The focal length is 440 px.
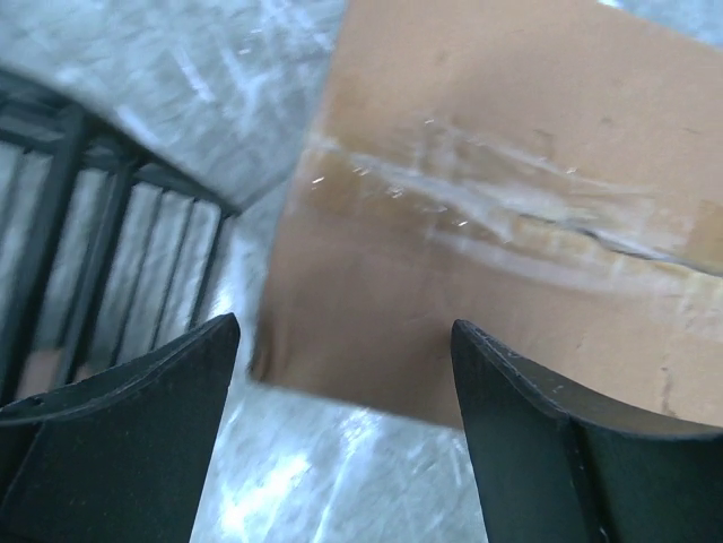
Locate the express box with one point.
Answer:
[508,204]

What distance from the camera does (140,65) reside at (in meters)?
0.234

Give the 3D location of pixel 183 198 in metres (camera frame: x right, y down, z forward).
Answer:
(-0.096, -0.041, 0.239)

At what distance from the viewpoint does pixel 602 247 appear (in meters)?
0.179

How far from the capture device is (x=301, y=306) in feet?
0.505

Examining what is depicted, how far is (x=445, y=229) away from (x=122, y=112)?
18.6 centimetres

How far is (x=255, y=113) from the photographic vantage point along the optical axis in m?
0.243

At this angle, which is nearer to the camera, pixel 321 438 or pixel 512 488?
pixel 512 488

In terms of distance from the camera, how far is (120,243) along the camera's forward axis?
23.5cm

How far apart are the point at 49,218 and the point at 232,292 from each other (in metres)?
0.101

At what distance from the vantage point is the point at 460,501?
10.46 inches

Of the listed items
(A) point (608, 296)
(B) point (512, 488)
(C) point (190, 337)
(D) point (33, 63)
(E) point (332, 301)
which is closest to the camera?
(B) point (512, 488)

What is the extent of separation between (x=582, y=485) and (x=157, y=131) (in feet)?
0.814

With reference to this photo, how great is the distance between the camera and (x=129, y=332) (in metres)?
0.236

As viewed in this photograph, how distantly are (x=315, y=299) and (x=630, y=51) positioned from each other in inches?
6.58

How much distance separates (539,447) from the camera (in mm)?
75

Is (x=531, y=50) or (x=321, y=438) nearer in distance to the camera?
(x=531, y=50)

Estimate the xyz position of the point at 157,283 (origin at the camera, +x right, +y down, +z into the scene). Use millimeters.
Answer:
(-109, 5, 238)
